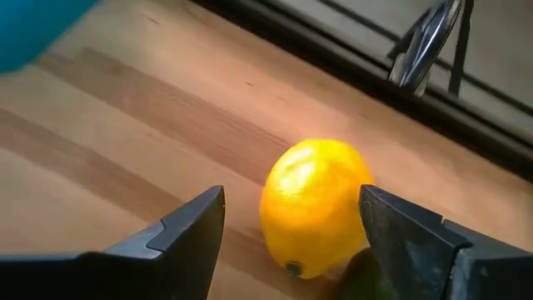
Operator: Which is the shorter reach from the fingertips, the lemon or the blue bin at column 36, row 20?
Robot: The closer one is the lemon.
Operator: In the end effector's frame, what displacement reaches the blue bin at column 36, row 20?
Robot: You'd move 13.6 cm to the left, 7.0 cm up and 6.2 cm forward.
